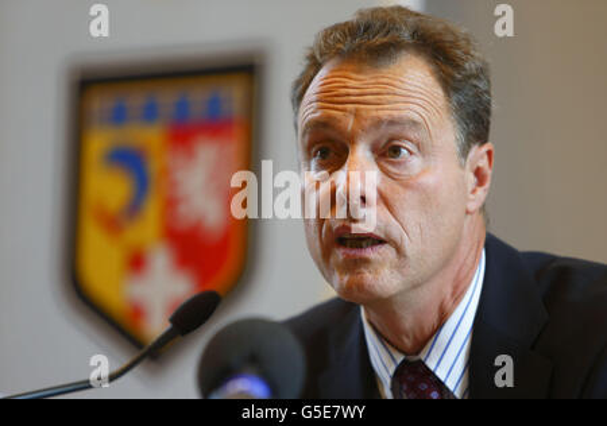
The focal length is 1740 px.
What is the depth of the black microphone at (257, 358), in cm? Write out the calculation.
Edges: (198, 363), (306, 363)
Real size across the view: about 8.9 cm
Size in the image = 306 - 198 = 108 px
Depth = focal length * real size / size in the image = 1740 * 8.9 / 108 = 143.4 cm
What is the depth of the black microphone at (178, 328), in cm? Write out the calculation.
Edges: (16, 398), (218, 292)
Real size across the view: about 17.6 cm
Size in the image = sqrt((218 - 16)^2 + (398 - 292)^2) = 228 px
Depth = focal length * real size / size in the image = 1740 * 17.6 / 228 = 134.3 cm
